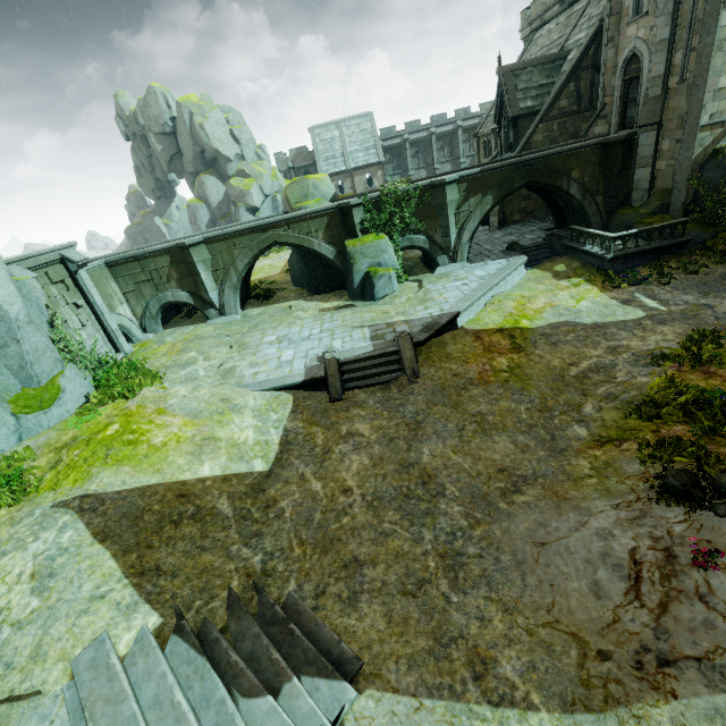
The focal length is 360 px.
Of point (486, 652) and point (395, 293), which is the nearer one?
point (486, 652)

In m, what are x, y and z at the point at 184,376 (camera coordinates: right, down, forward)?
(-7.58, 0.55, 15.41)

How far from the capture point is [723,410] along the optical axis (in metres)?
8.71

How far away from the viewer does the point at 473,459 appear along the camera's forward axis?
10109 millimetres

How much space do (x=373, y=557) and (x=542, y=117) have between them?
2988cm

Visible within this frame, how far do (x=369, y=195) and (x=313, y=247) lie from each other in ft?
13.7

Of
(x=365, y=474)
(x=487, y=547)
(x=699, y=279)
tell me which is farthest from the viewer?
(x=699, y=279)

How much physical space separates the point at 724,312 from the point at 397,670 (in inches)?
676

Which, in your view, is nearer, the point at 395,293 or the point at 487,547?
the point at 487,547

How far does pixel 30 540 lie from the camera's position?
825cm

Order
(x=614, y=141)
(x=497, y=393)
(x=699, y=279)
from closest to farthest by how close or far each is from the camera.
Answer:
(x=497, y=393) → (x=699, y=279) → (x=614, y=141)

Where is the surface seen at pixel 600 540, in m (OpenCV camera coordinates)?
(4.65, 3.47, 7.10)

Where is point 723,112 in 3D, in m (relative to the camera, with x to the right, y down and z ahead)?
(16.67, -11.57, 16.80)

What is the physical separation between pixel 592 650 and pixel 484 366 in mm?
9023

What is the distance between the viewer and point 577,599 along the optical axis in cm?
632

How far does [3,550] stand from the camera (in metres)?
8.20

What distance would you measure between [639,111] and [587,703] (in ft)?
86.0

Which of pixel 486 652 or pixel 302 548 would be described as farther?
pixel 302 548

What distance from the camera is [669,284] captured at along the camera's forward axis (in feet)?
54.0

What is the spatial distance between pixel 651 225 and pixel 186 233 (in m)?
69.5

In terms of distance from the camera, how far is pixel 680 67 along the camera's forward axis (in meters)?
17.3

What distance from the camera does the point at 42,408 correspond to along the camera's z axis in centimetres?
1211

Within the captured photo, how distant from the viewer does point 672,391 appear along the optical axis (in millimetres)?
9430
